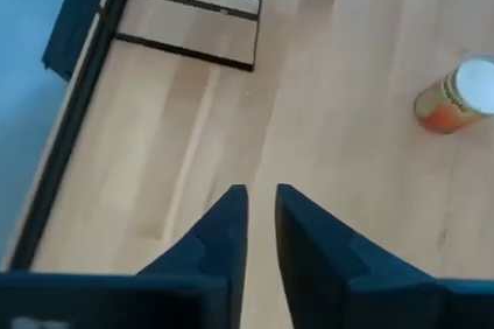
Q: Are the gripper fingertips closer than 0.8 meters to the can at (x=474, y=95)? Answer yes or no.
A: Yes.
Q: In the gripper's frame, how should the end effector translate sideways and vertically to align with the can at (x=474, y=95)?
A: 0.255 meters right, 0.041 meters down.
